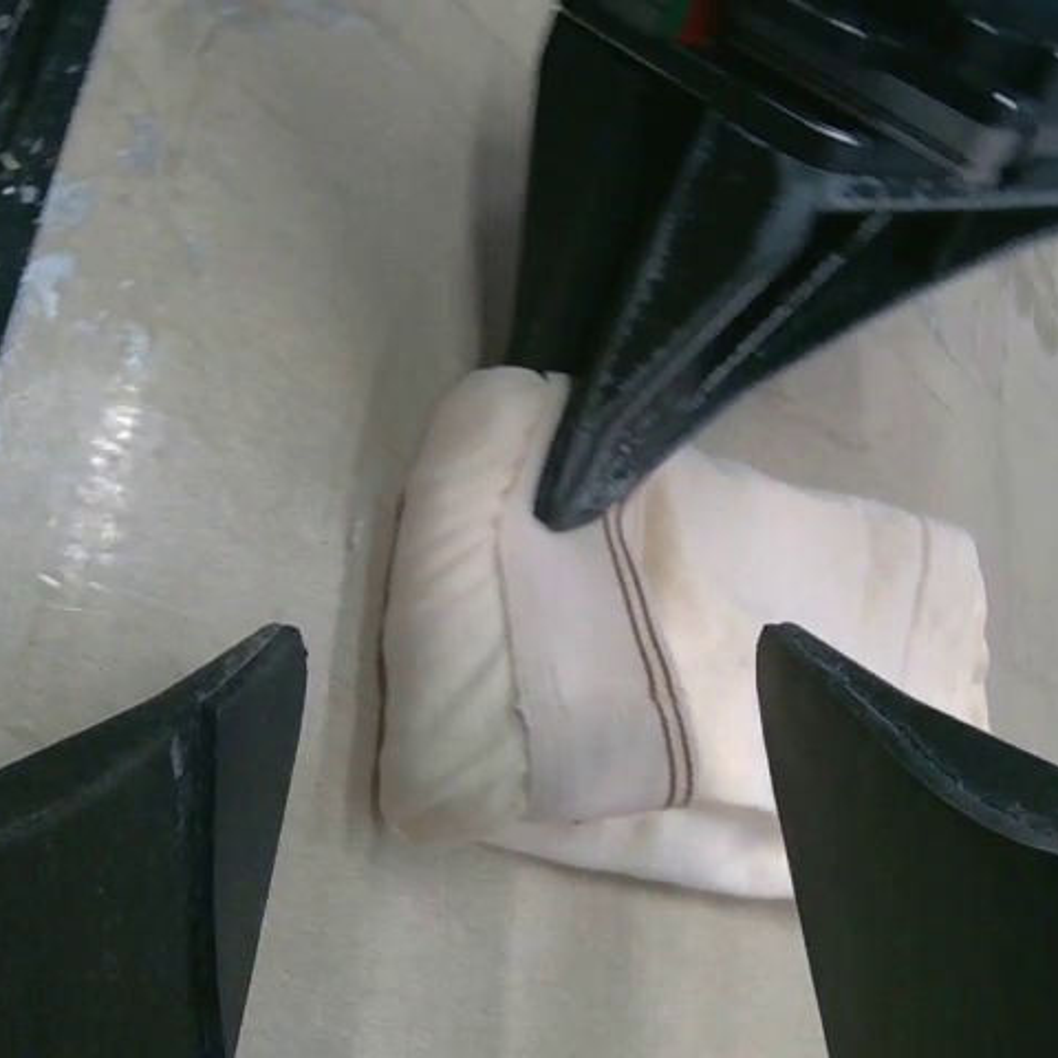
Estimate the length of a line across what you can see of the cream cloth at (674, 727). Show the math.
Actual span ≈ 9.2 cm
Opposite edges: (649, 878), (721, 460)
Span in pixels = √((721 − 649)² + (878 − 460)²) = 424 px
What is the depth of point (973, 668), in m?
0.257
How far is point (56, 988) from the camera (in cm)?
7.3
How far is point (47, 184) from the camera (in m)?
0.158
